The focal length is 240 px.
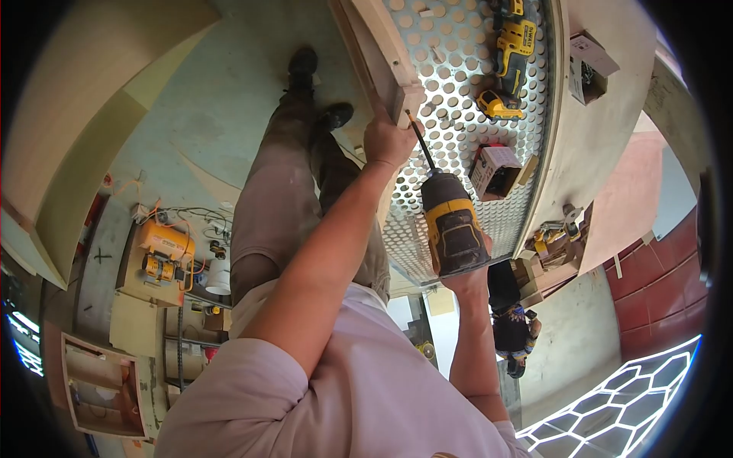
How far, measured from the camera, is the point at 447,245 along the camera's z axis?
0.23 meters

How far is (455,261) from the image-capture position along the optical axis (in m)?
0.21

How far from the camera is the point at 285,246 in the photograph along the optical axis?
0.39 metres

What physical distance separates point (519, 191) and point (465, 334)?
2.016 feet

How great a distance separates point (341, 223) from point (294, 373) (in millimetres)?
200

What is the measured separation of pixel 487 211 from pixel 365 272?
553mm

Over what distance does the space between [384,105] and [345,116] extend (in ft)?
2.12

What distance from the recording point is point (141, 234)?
1.18 m

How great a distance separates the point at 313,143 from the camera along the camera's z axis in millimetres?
823

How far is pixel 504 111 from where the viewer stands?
330 mm

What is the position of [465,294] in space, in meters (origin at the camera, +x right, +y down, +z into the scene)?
(0.147, 0.092, 0.284)

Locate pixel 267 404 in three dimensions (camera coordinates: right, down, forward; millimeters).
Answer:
(-60, 120, 116)

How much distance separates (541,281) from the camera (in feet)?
4.80

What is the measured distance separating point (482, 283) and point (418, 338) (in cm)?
458.7

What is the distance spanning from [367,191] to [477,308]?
0.24 meters

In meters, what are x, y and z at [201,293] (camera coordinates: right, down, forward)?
(-1.850, 0.804, 2.283)

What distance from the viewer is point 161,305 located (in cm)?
179.1

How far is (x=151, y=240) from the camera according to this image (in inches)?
47.82
